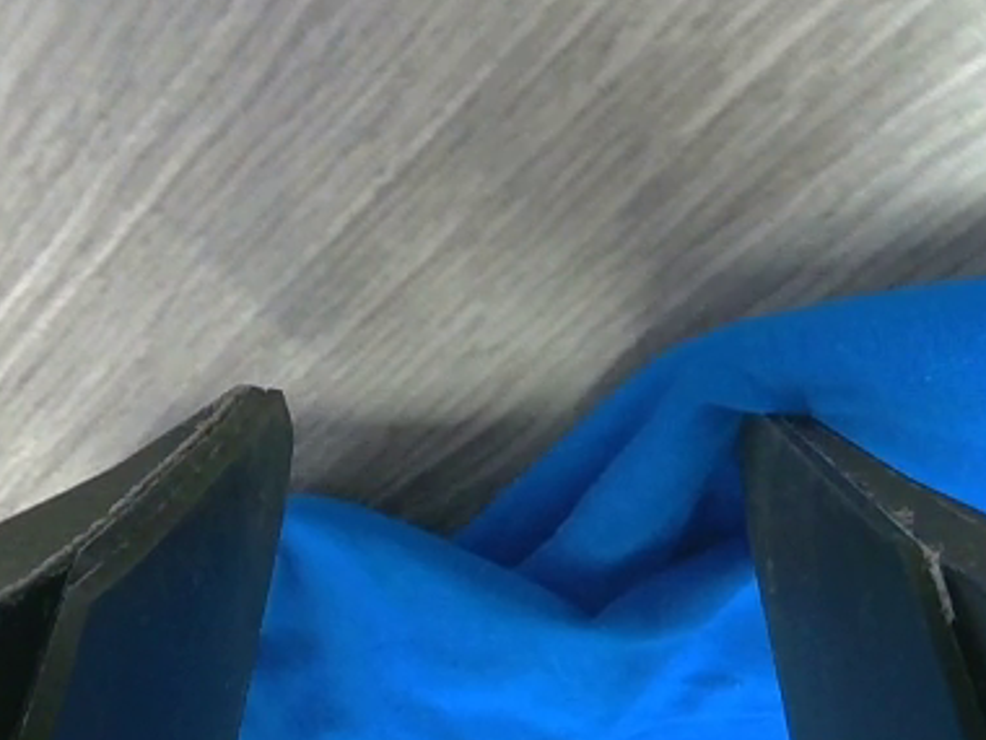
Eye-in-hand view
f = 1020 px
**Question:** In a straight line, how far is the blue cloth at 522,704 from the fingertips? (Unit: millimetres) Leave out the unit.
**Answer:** 56

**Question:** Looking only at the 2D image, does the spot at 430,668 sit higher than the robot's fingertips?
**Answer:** no

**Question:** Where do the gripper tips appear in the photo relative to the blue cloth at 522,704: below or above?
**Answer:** above

